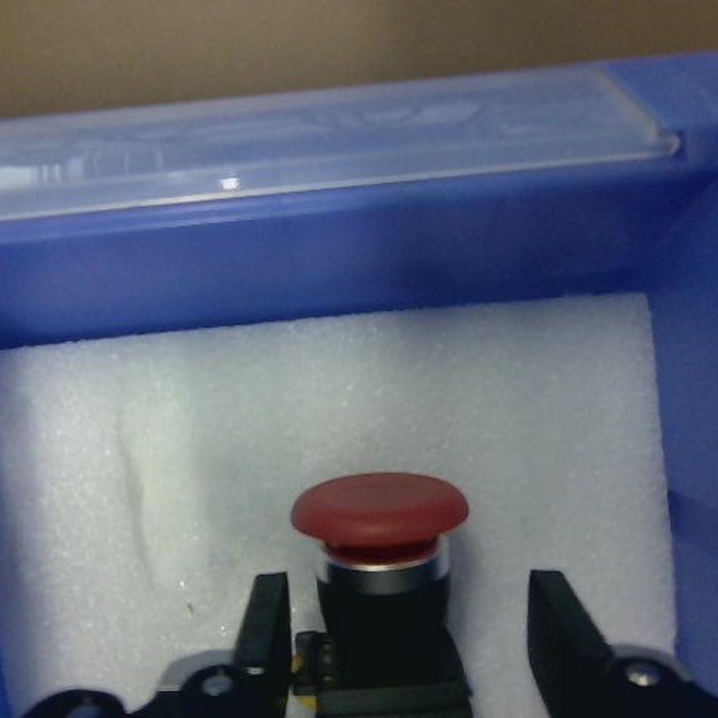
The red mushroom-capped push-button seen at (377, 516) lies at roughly 13.8 cm from the camera.
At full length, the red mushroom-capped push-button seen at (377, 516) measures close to 3.7 cm.
